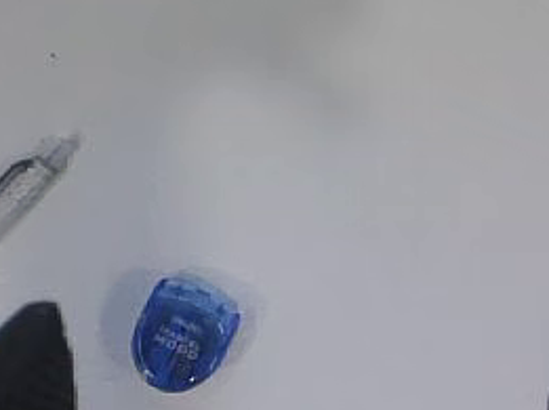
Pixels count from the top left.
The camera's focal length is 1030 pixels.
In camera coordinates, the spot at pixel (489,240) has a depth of 423 millimetres.
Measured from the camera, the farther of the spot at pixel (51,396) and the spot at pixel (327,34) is the spot at pixel (327,34).
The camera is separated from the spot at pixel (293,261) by 425 millimetres.
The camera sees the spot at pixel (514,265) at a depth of 421 millimetres.
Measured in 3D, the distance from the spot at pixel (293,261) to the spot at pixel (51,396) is 316 millimetres.
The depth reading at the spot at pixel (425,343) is 420 millimetres.
